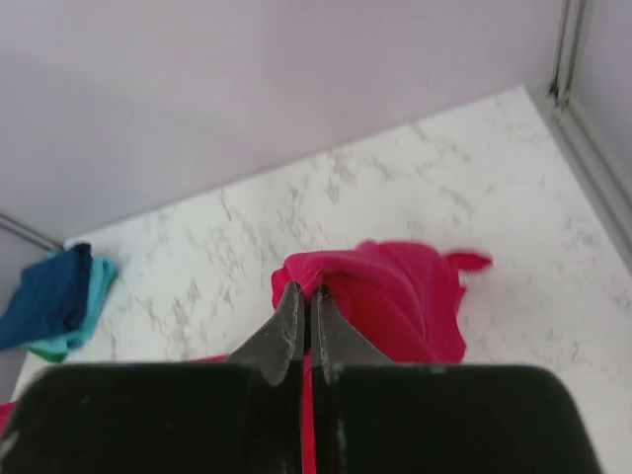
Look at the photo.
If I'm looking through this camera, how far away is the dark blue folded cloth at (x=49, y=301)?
76 centimetres

